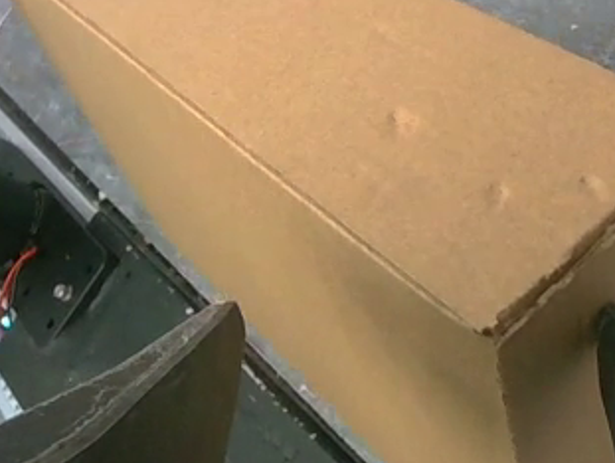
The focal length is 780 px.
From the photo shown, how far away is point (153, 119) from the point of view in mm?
212

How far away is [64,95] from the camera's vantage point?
0.60 metres

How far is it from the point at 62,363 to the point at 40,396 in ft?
0.07

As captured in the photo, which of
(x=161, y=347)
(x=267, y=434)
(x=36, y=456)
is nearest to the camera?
(x=36, y=456)

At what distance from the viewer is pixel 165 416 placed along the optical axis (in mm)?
113

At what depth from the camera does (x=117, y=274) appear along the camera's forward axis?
48.3 centimetres

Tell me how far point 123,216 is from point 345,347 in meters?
0.34

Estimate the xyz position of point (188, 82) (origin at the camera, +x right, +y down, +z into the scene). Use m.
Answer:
(-0.026, -0.034, 0.182)

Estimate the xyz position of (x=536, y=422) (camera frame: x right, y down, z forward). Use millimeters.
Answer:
(43, 36, 141)

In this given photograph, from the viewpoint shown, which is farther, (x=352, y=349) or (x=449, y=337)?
(x=352, y=349)

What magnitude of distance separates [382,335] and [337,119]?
1.81 inches

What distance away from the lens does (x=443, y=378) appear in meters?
0.15

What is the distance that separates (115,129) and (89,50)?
0.181 feet

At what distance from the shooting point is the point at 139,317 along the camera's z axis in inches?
17.98

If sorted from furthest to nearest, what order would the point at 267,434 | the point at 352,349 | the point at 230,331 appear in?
the point at 267,434 > the point at 352,349 > the point at 230,331

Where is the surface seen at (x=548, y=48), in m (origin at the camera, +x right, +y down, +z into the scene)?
(0.051, -0.039, 0.157)

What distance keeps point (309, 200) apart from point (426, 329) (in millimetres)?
33

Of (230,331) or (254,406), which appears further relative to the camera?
(254,406)

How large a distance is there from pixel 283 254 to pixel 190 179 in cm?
4.8

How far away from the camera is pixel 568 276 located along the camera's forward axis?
0.12m

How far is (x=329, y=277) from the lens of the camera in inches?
6.60

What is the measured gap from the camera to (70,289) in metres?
0.49

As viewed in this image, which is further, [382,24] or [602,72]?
[382,24]
